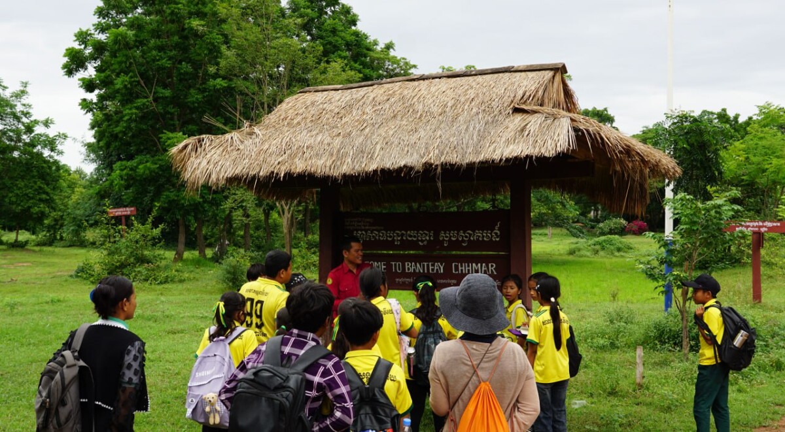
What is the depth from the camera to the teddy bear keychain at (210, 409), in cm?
375.6
